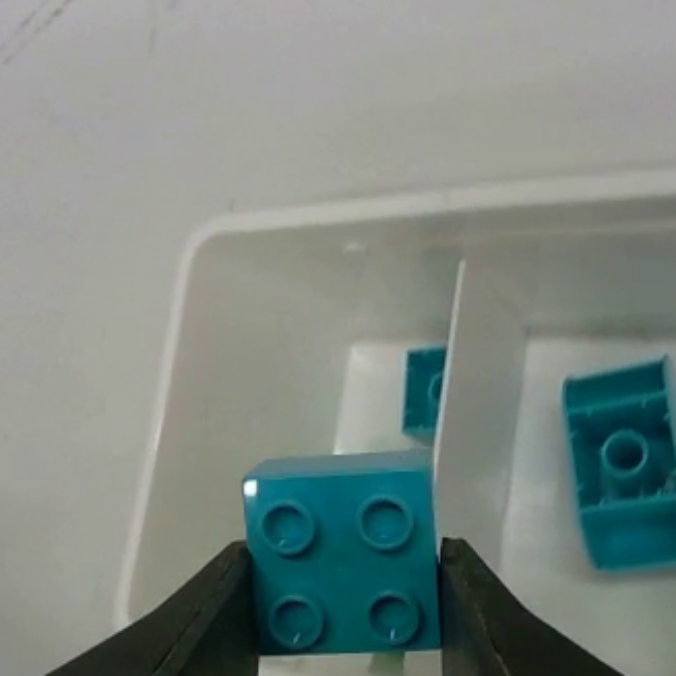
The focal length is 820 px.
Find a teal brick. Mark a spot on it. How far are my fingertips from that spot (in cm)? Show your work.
Where the fingertips would meet: at (351, 558), depth ≈ 14.9 cm
Teal brick: at (340, 536), depth ≈ 13.5 cm
Forward = object depth - fingertip depth = 13.5 - 14.9 = -1.4 cm
Right of the fingertips ≈ -0.1 cm
Down from the fingertips ≈ -0.5 cm
Total distance = sqrt(forward^2 + right^2 + down^2) = sqrt((-1.4)^2 + (-0.1)^2 + (-0.5)^2) = 1.5 cm
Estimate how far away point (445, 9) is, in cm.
35.7
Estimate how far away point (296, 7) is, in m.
0.401
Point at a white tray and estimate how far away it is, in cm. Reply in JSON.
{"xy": [584, 218], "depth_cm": 21.5}
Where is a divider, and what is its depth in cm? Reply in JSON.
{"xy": [478, 426], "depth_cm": 26.4}
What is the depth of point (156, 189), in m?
0.423
